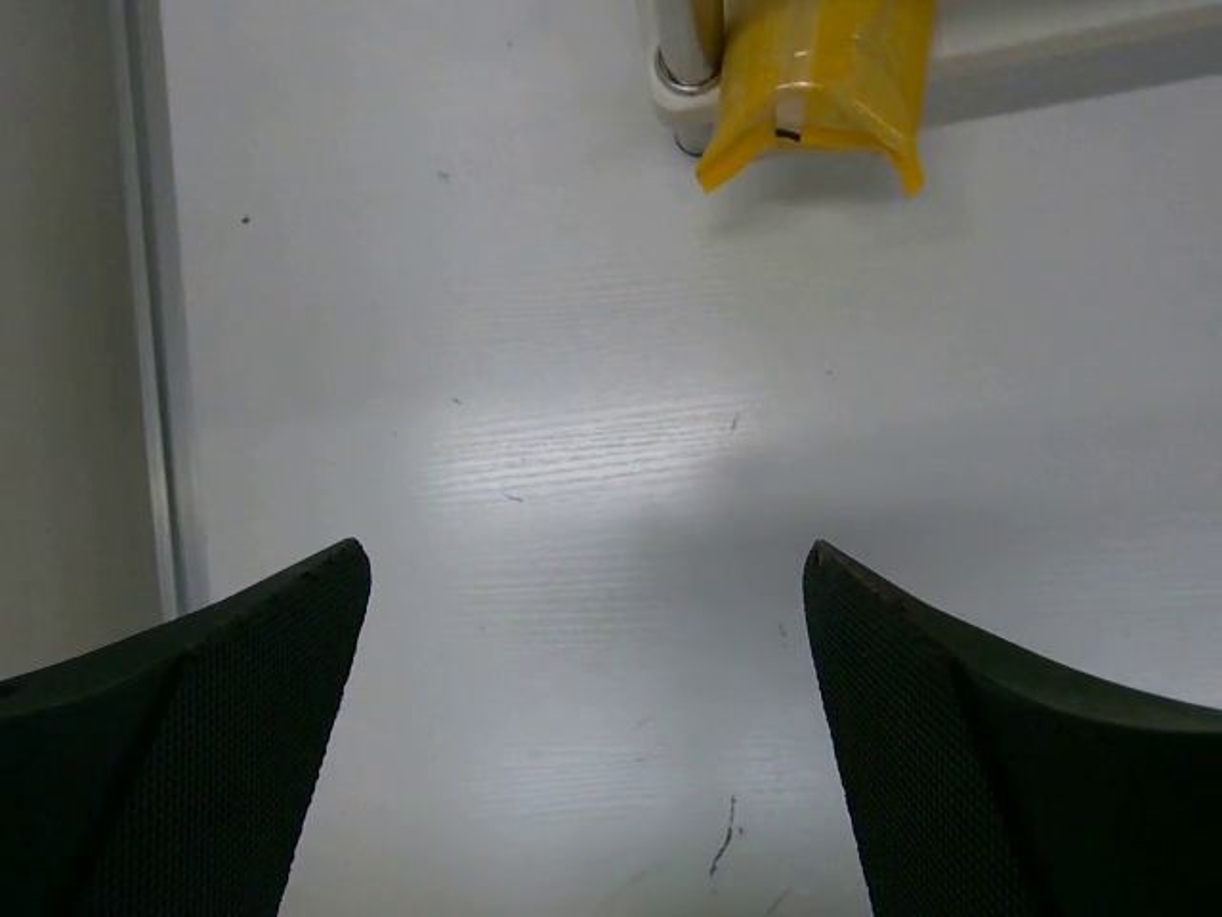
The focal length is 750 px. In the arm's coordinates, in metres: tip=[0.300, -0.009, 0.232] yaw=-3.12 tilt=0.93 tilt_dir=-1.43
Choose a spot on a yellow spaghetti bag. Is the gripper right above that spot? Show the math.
Yellow spaghetti bag: pixel (821, 75)
Going straight down, the gripper lands at: (672, 518)
Gap right in the picture ≈ 0.059 m
Gap up in the picture ≈ 0.154 m
Picture right, in the arm's axes = (cos(yaw), sin(yaw)) = (cos(-3.12), sin(-3.12)) = (-1.000, -0.022)
Picture up, in the arm's axes = (-sin(yaw), cos(yaw)) = (0.022, -1.000)
Move = gap right × picture right + gap up × picture up = 0.059 × (-1.000, -0.022) + 0.154 × (0.022, -1.000) = (-0.056, -0.155) m
New position = tip + move = (0.300, -0.009) + (-0.056, -0.155) = (0.244, -0.164) m
Length of the move = √((-0.056)² + (-0.155)²) = 0.165 m
Lined up (within 0.02 m)? 0.165 ≥ 0.02, so no
